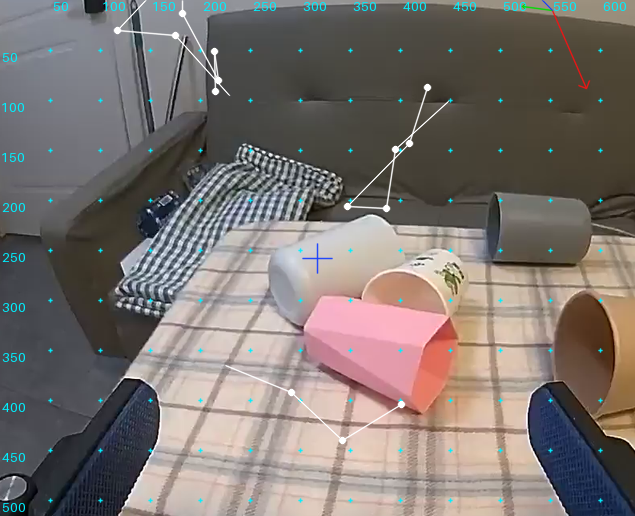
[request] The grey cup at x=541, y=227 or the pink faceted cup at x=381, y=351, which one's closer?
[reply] pink faceted cup
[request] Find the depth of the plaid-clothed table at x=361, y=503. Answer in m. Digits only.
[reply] 0.265
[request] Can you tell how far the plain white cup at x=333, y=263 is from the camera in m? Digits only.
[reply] 0.395
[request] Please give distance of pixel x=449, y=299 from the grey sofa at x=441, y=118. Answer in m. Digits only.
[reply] 0.798
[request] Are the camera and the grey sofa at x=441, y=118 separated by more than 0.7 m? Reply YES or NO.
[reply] YES
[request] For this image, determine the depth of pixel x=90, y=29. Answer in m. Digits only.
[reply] 1.298
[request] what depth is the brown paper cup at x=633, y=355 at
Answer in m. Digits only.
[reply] 0.257
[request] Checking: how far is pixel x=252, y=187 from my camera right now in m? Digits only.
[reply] 1.063
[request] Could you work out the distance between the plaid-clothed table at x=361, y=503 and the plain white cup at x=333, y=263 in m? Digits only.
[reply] 0.192
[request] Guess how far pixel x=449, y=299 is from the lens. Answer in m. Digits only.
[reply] 0.355
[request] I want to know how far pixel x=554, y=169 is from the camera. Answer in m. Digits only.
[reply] 1.019
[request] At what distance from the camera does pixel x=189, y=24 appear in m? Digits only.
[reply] 1.222
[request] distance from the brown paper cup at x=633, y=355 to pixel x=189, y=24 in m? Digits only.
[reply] 1.316
